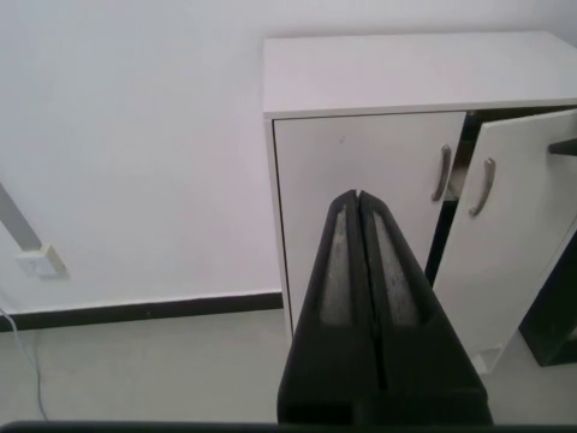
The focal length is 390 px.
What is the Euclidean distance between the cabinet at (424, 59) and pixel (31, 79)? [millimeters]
Around 661 mm.
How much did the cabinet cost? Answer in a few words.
Can't tell from the photo.
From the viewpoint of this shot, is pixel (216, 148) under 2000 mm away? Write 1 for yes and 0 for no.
1
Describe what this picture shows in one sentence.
A black gripper points toward a white cabinet with one door partly open, standing against a white wall with a dark baseboard on a pale floor.
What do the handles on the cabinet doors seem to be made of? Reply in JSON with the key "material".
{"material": "metal"}
